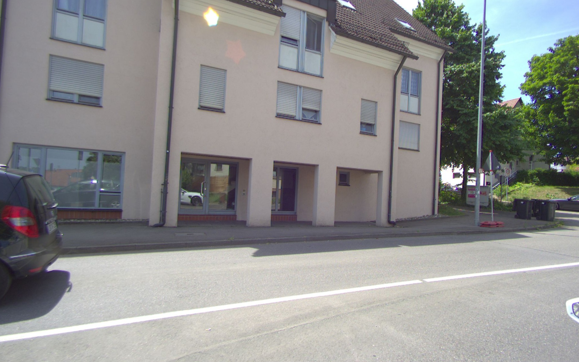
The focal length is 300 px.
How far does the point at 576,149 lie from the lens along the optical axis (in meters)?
29.5

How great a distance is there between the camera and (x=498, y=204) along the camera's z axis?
2135 cm

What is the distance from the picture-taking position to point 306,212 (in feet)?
42.5

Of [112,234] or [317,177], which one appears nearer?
[112,234]

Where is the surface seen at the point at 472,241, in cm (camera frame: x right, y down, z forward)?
(508, 161, 827)

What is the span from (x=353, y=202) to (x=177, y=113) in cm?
852

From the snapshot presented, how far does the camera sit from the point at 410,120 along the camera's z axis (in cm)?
1542

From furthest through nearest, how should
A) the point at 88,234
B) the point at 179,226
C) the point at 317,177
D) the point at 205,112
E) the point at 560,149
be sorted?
the point at 560,149 > the point at 317,177 > the point at 205,112 > the point at 179,226 > the point at 88,234

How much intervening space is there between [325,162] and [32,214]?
29.6 ft

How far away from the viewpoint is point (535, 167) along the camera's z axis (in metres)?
34.2

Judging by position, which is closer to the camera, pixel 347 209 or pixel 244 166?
pixel 244 166

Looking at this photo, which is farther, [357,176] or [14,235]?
[357,176]

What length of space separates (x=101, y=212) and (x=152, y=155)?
2.93 metres

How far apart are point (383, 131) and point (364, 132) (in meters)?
0.96

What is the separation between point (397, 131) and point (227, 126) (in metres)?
7.32

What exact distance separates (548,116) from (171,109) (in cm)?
3439

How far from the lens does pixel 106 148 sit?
998 centimetres

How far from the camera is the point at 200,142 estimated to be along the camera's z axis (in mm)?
9445

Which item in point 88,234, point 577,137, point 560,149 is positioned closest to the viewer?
point 88,234

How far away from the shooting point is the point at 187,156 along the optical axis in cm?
1100

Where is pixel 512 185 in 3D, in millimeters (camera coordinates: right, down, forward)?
(25181, 472, 33455)

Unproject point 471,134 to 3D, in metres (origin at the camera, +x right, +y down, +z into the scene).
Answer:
(10.73, -2.64, 17.57)

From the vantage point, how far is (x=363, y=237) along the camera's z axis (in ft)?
27.3
